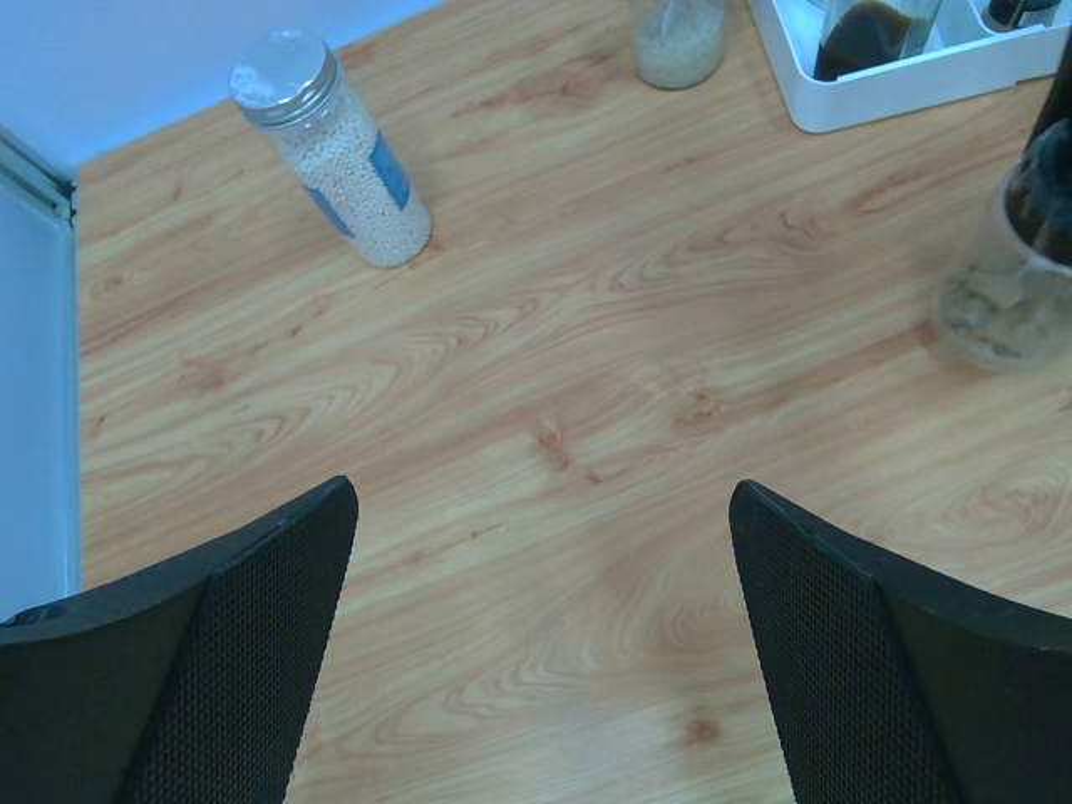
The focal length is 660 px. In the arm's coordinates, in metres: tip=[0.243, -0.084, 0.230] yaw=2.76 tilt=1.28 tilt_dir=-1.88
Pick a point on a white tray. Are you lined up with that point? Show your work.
White tray: at (968, 59)
Going straight down, the gripper lands at: (640, 607)
Gap right in the image ≈ 0.217 m
Gap up in the image ≈ 0.303 m
Image right, in the arm's axes = (cos(yaw), sin(yaw)) = (cos(2.76), sin(2.76)) = (-0.928, 0.372)
Image up, in the arm's axes = (-sin(yaw), cos(yaw)) = (-0.372, -0.928)
Move = gap right × image right + gap up × image up = 0.217 × (-0.928, 0.372) + 0.303 × (-0.372, -0.928) = (-0.314, -0.200) m
Goal = tip + move = (0.243, -0.084) + (-0.314, -0.200) = (-0.071, -0.284) m
Length of the move = √((-0.314)² + (-0.200)²) = 0.372 m
Lined up (within 0.02 m)? 0.372 ≥ 0.02, so no
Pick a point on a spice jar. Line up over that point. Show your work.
Spice jar: at (292, 91)
Going straight down, the gripper lands at: (640, 607)
Gap right in the image ≈ -0.151 m
Gap up in the image ≈ 0.241 m
Image right, in the arm's axes = (cos(yaw), sin(yaw)) = (cos(2.76), sin(2.76)) = (-0.928, 0.372)
Image up, in the arm's axes = (-sin(yaw), cos(yaw)) = (-0.372, -0.928)
Move = gap right × image right + gap up × image up = -0.151 × (-0.928, 0.372) + 0.241 × (-0.372, -0.928) = (0.050, -0.280) m
Goal = tip + move = (0.243, -0.084) + (0.050, -0.280) = (0.293, -0.364) m
Length of the move = √(0.050² + (-0.280)²) = 0.284 m
Lined up before moving (within 0.02 m)? 0.284 ≥ 0.02, so no
